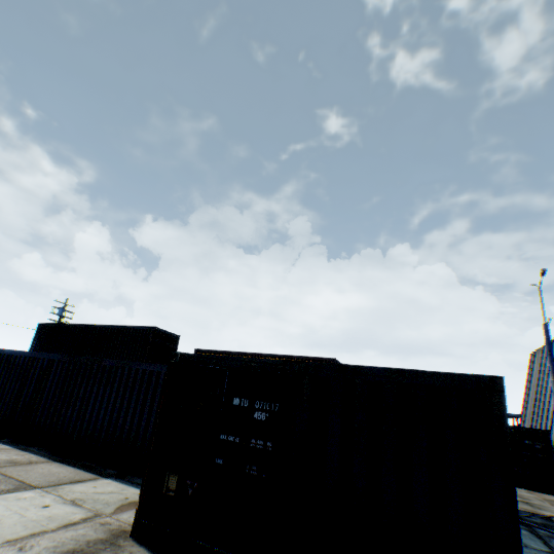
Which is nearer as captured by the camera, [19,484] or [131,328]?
[19,484]

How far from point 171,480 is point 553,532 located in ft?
35.9

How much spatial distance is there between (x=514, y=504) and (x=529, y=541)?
720 centimetres

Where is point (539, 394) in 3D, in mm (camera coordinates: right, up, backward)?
(23806, -10949, -31556)

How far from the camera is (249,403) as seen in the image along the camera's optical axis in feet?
17.3

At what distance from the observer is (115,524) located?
5.37 m

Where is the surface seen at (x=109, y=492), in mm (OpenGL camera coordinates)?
(-3765, -4823, -6884)

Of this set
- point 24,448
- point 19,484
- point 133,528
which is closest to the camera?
point 133,528

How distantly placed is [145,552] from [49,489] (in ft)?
11.3

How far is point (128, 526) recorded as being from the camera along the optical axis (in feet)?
17.6

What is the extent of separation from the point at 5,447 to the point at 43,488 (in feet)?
14.7

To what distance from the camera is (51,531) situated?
4742 millimetres

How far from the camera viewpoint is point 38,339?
24311 mm

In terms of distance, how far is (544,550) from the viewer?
25.6ft

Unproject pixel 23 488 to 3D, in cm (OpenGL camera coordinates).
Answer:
(-529, -441, -629)

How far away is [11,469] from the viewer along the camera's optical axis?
7.41m

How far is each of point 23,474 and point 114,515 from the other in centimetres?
330

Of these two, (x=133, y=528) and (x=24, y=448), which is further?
(x=24, y=448)

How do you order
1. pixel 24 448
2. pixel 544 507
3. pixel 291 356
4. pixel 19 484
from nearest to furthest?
1. pixel 19 484
2. pixel 24 448
3. pixel 544 507
4. pixel 291 356

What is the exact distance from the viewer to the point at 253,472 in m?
4.83

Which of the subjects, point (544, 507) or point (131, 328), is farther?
point (131, 328)

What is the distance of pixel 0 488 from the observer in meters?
6.10

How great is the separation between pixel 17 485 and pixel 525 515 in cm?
1488
